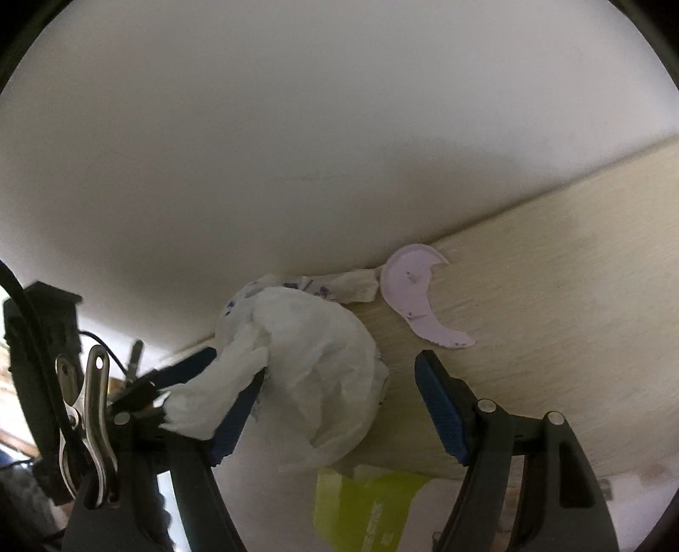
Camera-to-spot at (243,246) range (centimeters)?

22.9 centimetres

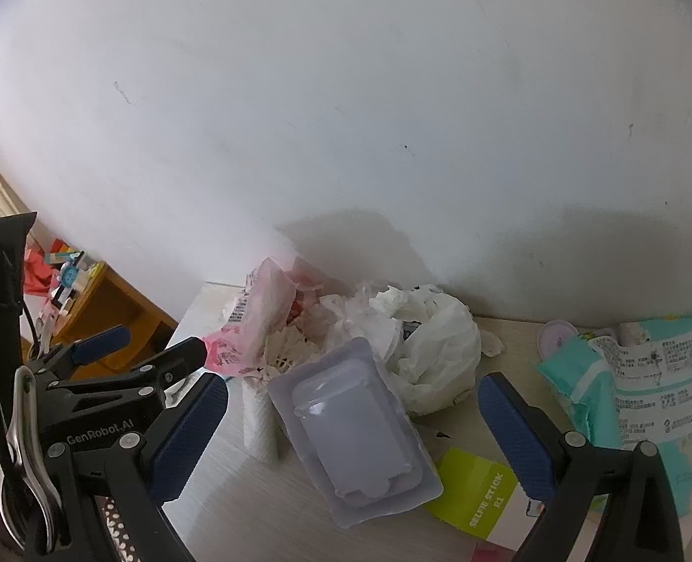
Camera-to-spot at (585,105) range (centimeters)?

9.8 centimetres

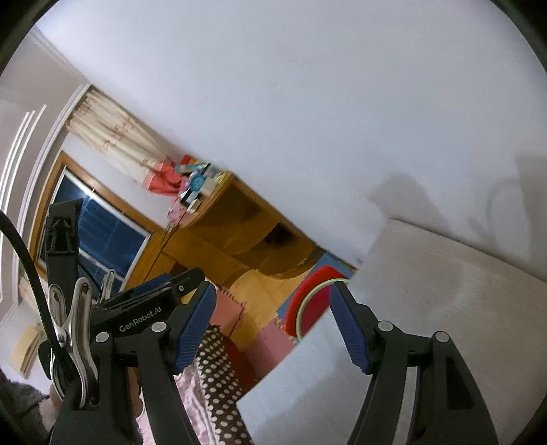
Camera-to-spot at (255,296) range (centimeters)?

172.5 centimetres

